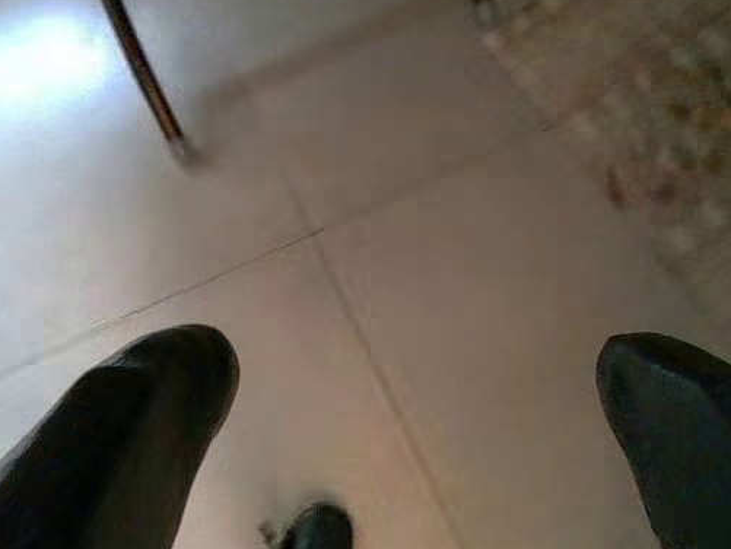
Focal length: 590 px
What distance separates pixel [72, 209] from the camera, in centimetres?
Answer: approximately 71.7 cm
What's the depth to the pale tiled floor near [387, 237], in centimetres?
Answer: approximately 70.1 cm
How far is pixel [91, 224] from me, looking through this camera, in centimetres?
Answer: approximately 71.1 cm
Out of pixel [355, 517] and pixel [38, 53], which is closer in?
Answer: pixel [355, 517]
